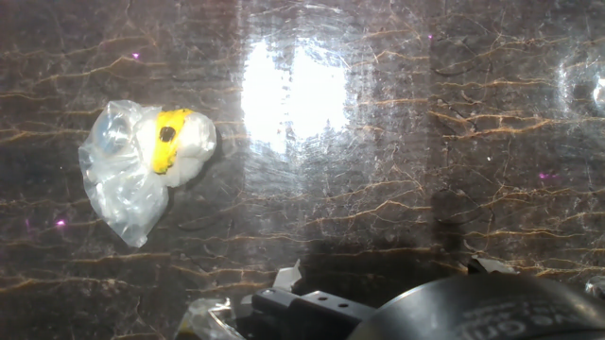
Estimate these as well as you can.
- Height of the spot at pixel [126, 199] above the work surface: 3.8cm
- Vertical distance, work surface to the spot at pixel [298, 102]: 0.0cm
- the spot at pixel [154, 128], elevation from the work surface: 6.1cm
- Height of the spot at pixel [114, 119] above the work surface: 4.1cm
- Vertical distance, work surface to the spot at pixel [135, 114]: 4.3cm
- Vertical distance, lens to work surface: 42.3cm
